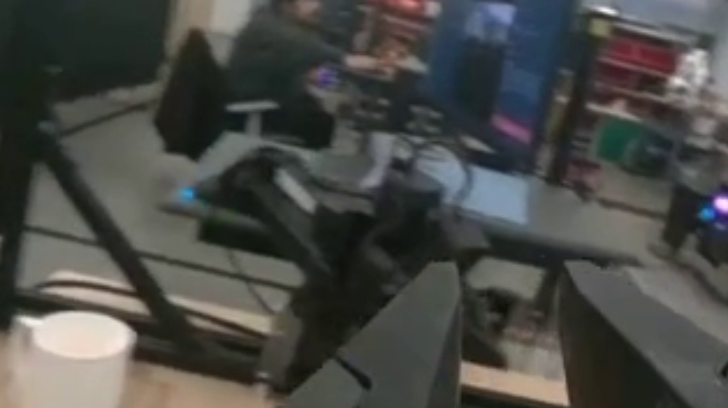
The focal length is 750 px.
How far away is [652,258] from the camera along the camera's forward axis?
474.5 centimetres

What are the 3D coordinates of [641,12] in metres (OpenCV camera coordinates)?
(1.973, -1.361, 5.122)

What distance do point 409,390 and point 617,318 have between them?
0.093ft

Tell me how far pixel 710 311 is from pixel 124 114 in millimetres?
3836

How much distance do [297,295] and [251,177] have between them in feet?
0.616

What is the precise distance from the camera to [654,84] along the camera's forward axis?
5.215m

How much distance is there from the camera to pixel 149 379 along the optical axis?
2.778ft

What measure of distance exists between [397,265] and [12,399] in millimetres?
391

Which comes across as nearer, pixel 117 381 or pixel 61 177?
pixel 117 381

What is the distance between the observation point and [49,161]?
0.833 meters

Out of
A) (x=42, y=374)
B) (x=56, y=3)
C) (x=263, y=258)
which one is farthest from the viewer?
(x=263, y=258)

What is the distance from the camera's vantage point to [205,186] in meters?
1.236

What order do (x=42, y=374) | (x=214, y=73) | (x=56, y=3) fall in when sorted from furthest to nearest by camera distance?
(x=214, y=73), (x=56, y=3), (x=42, y=374)

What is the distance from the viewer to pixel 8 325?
885 mm

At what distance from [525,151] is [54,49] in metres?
0.615

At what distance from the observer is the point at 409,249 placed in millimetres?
782

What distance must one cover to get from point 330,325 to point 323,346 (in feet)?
0.088

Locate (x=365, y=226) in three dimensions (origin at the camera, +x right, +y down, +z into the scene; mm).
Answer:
(3, 22, 812)

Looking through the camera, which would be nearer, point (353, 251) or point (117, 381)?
point (117, 381)

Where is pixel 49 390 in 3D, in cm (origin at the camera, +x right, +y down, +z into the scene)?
(-27.6, 16.4, 70.5)

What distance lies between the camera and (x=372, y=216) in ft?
2.647

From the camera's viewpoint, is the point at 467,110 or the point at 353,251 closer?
the point at 353,251

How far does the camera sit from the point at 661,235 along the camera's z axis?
16.869 ft
